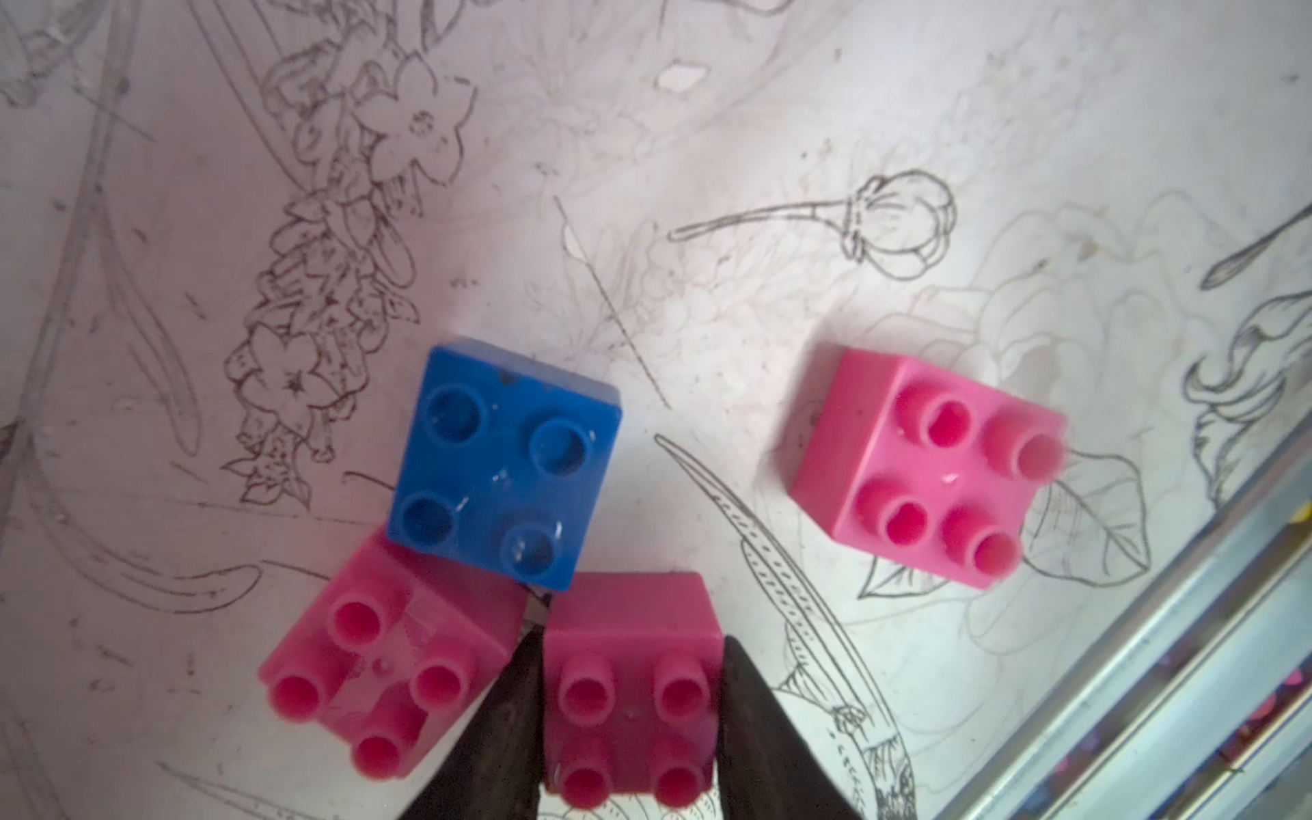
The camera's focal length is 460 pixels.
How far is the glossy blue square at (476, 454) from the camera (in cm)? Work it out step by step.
Physical size ≈ 3.1 cm
Edge pixels: (410, 435), (599, 491)
Size in the image = √((599 − 410)² + (491 − 435)²) = 197 px
Distance = focal length × physical size / size in the image = 460 × 3.1 / 197 = 7.2 cm
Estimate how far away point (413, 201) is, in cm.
8.5
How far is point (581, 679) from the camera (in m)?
0.075
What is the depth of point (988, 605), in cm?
10.4
